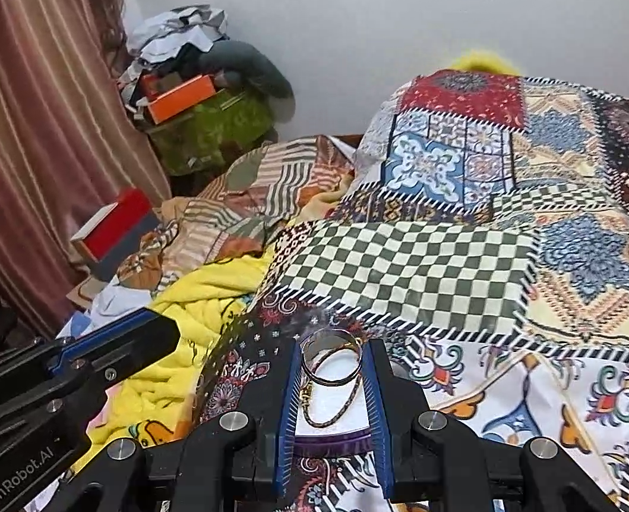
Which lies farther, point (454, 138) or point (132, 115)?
point (132, 115)

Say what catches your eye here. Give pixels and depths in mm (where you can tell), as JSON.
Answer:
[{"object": "tray", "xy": [335, 443], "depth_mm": 219}, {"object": "gold chain", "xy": [332, 411]}, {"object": "silver bangle", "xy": [329, 360]}]

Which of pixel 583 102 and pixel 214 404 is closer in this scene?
pixel 214 404

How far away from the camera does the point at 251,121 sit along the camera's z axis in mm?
1590

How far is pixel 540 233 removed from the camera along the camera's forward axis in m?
0.295

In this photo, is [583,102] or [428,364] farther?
[583,102]

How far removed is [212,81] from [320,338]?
1.419 m

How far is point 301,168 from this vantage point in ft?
3.297

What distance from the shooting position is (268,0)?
130.6cm

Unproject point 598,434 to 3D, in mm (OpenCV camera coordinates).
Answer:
(193, 122, 172)

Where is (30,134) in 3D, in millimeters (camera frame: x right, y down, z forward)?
(-1274, -544, 1212)

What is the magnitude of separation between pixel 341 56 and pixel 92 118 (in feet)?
3.844

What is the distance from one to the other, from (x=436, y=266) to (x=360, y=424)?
0.522 feet

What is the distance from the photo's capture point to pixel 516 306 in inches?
9.81

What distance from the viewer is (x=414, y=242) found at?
1.164ft

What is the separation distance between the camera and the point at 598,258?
26.1cm

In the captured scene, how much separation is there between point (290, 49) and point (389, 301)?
4.895 feet

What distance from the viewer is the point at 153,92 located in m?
1.361
